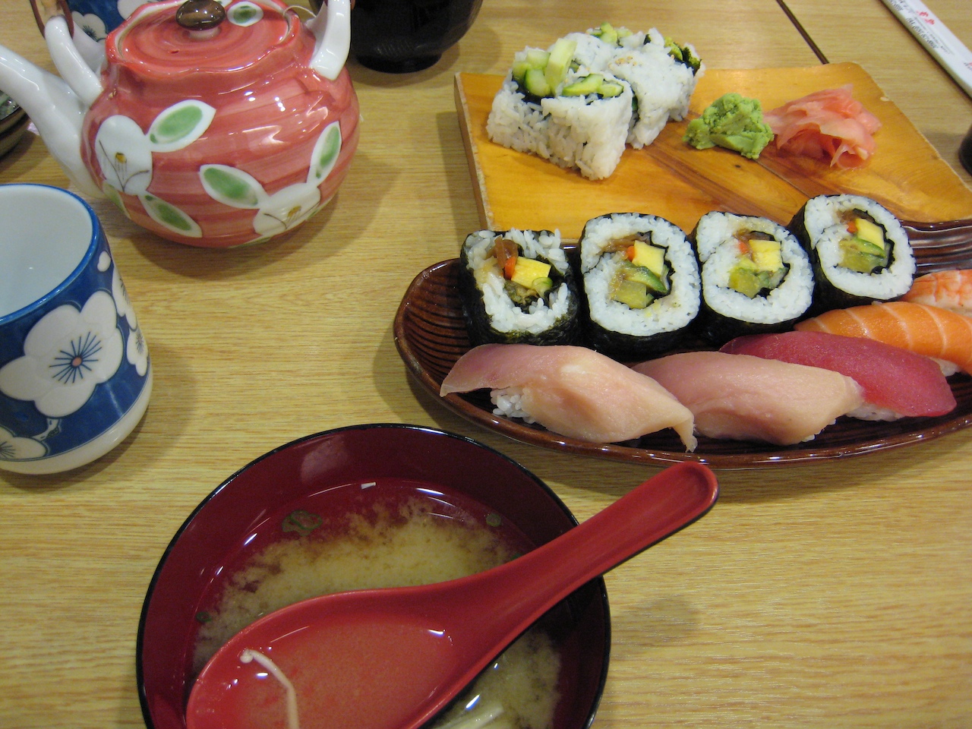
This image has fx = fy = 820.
The segment joining the wasabi mound @ (731,127) and the nori seaweed wrap @ (637,285) has a length of 11.5 centimeters.
The tuna nigiri @ (569,391) has a width of 2.7 centimeters.
The wasabi mound has a width of 3.5 centimeters.
The estimated length of the tuna nigiri @ (569,391) is 7.4 centimeters.
When the nori seaweed wrap @ (637,285) and the wasabi mound are compared by distance to the camera, the closer is the nori seaweed wrap.
